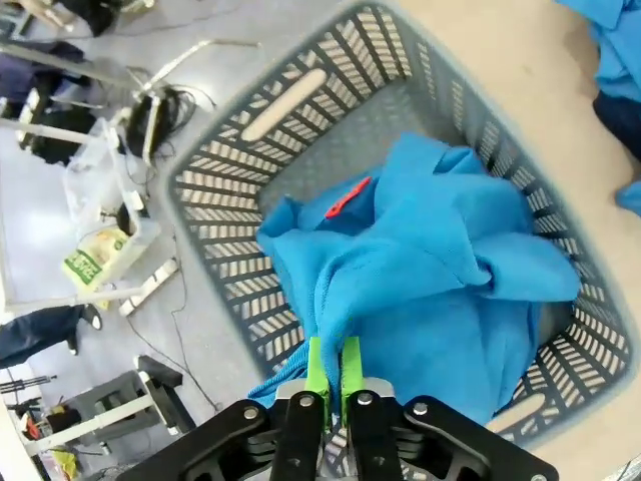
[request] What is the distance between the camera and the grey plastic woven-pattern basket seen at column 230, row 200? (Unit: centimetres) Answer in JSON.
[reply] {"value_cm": 33.0}
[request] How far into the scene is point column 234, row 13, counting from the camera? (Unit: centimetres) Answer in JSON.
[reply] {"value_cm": 144.2}
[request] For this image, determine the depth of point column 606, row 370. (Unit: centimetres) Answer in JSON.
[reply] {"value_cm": 16.8}
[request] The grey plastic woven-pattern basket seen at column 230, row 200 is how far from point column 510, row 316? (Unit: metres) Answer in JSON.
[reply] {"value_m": 0.253}
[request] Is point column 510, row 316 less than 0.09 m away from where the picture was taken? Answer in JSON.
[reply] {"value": false}
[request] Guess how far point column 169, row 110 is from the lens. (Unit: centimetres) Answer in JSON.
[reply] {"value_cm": 157.1}
